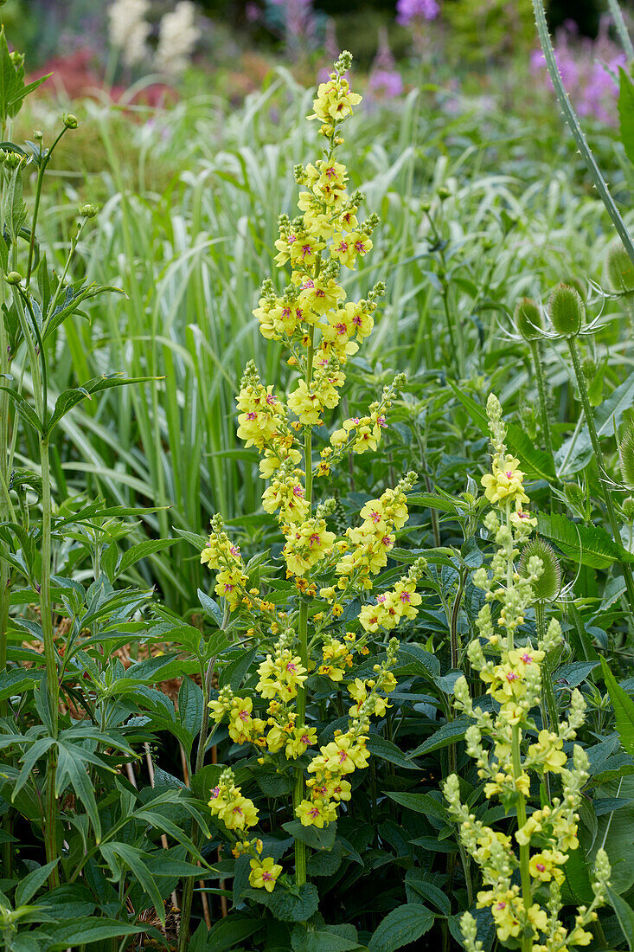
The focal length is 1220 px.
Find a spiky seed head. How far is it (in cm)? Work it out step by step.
Position in the image: (547, 569)
Edge pixels: (533, 539), (551, 601)
Apparent size = √((551 - 533)² + (601 - 539)²) = 65 px
True size ≈ 5.8 cm
Distance from the camera = focal length · true size / apparent size = 1220 · 5.8 / 65 = 108.9 cm
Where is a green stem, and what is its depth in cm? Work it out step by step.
Position in the image: (304, 656)
Edge pixels: (297, 884), (312, 344)
Apparent size = √((312 - 297)² + (884 - 344)²) = 540 px
True size ≈ 48.0 cm
Distance from the camera = focal length · true size / apparent size = 1220 · 48.0 / 540 = 108.4 cm
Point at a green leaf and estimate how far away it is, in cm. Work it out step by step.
Position in the image: (514, 440)
Edge pixels: (447, 382), (554, 477)
Apparent size = √((554 - 447)² + (477 - 382)²) = 143 px
True size ≈ 15.5 cm
Distance from the camera = focal length · true size / apparent size = 1220 · 15.5 / 143 = 132.2 cm
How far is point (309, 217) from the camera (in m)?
1.071
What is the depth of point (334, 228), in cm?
107.4
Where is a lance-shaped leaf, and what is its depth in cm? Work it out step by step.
Position in the image: (87, 392)
Edge pixels: (48, 421), (154, 377)
Apparent size = √((154 - 48)² + (421 - 377)²) = 115 px
True size ≈ 9.6 cm
Distance from the camera = focal length · true size / apparent size = 1220 · 9.6 / 115 = 101.8 cm
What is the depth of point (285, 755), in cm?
109.2
